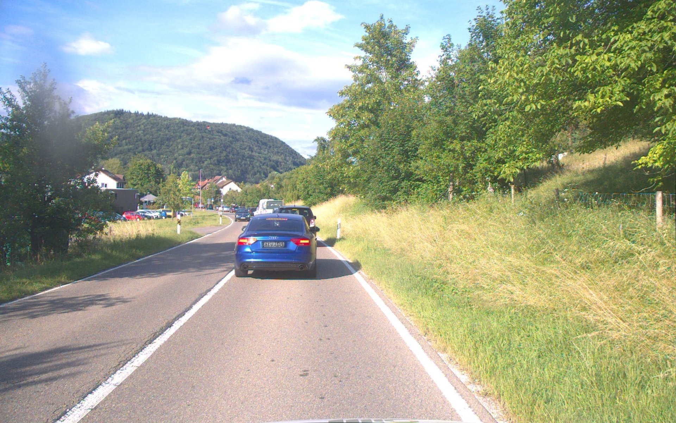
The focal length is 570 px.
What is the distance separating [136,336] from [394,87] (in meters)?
36.6

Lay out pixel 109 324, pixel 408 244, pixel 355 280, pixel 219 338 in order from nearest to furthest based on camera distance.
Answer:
1. pixel 219 338
2. pixel 109 324
3. pixel 355 280
4. pixel 408 244

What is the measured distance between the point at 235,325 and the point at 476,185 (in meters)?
17.2

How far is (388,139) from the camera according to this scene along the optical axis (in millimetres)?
34987

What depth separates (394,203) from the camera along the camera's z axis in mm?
35501

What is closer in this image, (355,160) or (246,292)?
(246,292)

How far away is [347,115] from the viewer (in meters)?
42.5

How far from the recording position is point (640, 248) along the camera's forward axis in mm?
8217

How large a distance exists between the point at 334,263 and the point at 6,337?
10.3 meters

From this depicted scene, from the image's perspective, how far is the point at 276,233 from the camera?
11834 mm

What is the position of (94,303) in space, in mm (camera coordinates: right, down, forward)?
(-3929, 1440, 8980)

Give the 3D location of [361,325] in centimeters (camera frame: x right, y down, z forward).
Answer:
(24, 149, 756)

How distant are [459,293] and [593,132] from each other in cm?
650

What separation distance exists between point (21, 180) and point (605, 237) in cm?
1365

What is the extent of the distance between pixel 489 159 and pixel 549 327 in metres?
16.0

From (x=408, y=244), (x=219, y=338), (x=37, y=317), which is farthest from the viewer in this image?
(x=408, y=244)

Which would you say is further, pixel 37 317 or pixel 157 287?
pixel 157 287

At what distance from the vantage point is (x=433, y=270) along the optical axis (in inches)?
482

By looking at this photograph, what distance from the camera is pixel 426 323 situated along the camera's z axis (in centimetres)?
753

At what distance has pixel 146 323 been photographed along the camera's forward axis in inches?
297

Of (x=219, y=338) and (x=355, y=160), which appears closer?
(x=219, y=338)

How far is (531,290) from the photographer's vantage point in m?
8.31

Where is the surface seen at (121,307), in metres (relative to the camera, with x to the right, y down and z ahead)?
(-3.42, 1.45, 8.74)
